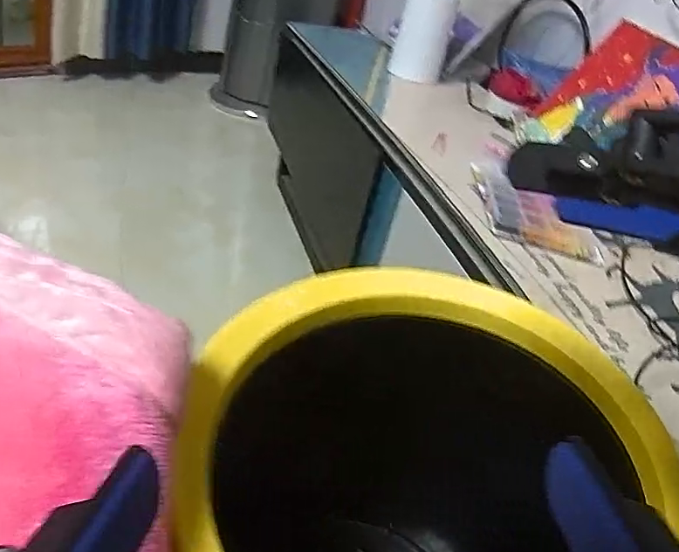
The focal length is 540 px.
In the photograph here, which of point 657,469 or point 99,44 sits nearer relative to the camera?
point 657,469

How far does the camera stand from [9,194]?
1.179 metres

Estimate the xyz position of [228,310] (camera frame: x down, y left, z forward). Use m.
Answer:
(0.066, 0.217, 1.035)

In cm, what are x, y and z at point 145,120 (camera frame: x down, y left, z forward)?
(-51.0, 62.8, 162.2)

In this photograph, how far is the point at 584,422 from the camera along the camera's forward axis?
303 mm

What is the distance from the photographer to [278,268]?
1.171m

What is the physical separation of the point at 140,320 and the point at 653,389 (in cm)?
44.0

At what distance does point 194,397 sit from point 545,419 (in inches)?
8.76

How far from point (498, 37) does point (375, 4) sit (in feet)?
2.618

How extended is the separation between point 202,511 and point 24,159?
57.87 inches

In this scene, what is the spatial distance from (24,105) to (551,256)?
5.867ft

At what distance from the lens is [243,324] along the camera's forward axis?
10.79 inches

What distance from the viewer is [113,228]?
116.0 cm

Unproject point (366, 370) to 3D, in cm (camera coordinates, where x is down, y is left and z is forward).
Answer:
(6.0, -1.7, 34.0)

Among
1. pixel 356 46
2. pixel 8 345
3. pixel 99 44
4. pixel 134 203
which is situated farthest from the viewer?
pixel 99 44

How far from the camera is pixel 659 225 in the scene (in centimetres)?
17.9

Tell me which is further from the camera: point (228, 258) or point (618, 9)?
point (228, 258)

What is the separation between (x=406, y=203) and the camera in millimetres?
727

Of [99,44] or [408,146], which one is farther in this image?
[99,44]

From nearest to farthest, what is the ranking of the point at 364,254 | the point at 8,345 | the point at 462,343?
the point at 8,345, the point at 462,343, the point at 364,254

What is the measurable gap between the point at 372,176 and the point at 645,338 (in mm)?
460

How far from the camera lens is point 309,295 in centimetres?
30.3

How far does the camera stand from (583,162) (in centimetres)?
15.9
